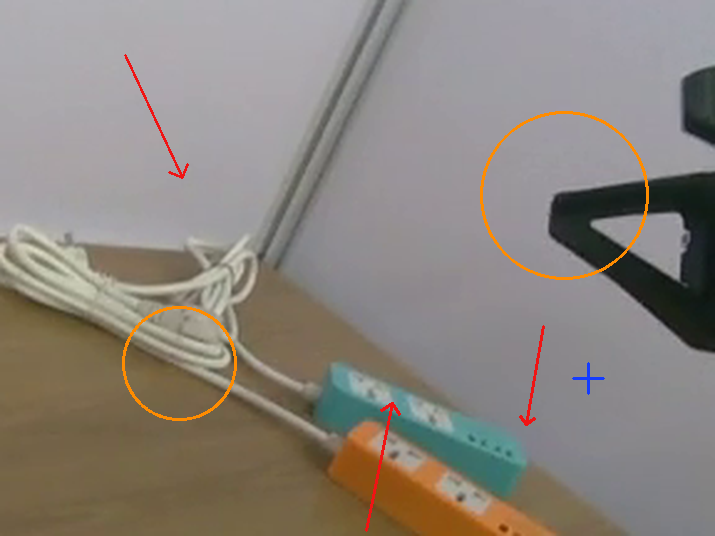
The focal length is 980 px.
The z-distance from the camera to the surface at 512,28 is 90 centimetres.
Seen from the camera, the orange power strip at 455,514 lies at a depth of 60 centimetres.
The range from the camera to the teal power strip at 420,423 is 69 centimetres.
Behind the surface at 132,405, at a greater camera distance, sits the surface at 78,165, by 20 centimetres.
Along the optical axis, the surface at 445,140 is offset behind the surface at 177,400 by 31 centimetres.
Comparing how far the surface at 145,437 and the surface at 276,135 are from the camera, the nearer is the surface at 145,437.
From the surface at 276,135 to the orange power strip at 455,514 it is 47 centimetres.
